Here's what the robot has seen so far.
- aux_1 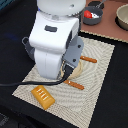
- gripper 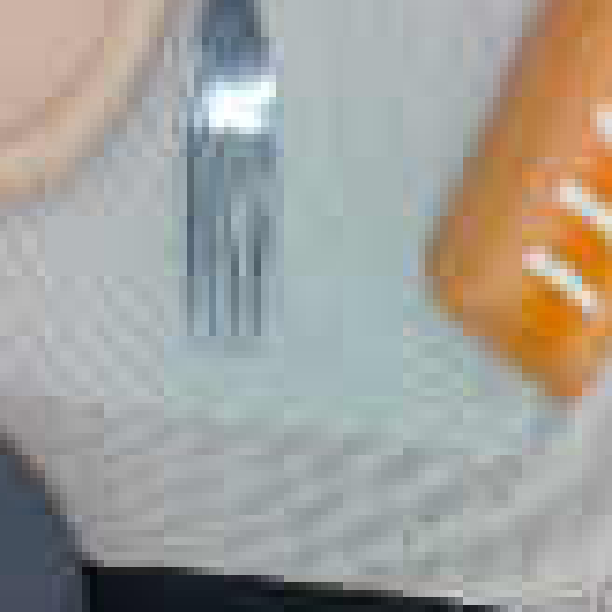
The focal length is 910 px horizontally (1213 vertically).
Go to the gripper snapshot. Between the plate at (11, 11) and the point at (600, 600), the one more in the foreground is the plate at (11, 11).
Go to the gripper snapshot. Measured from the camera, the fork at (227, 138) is 26 cm away.
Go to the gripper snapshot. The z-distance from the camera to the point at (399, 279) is 27 cm.
